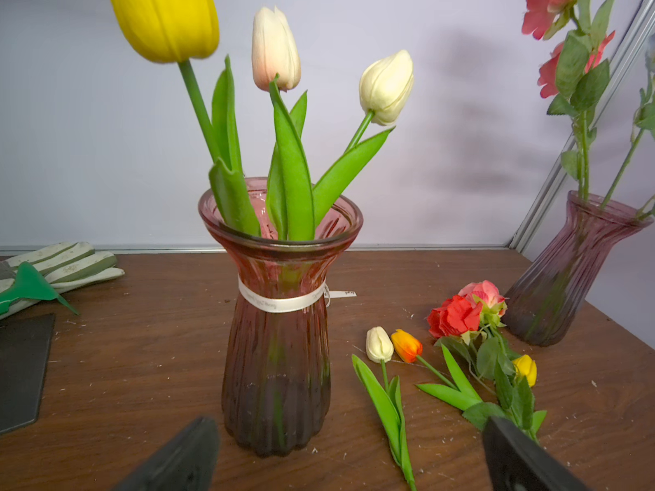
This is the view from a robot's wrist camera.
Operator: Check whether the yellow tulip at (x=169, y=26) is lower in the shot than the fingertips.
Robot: no
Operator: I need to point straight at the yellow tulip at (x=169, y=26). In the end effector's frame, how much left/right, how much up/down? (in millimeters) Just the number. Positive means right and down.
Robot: [-62, -113]
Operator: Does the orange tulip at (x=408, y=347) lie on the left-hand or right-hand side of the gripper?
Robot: right
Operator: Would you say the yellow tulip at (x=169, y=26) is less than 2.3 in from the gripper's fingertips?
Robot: no
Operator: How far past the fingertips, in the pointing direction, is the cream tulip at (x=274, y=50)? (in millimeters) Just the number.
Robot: 159
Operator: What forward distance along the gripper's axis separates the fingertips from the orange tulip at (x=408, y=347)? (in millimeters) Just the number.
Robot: 220
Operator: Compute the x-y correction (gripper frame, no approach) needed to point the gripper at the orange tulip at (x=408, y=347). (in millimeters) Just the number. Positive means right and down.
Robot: [82, 172]
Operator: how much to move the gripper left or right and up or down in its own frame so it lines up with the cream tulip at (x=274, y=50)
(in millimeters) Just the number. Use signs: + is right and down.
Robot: [-48, -123]
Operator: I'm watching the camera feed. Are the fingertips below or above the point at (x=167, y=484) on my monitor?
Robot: above
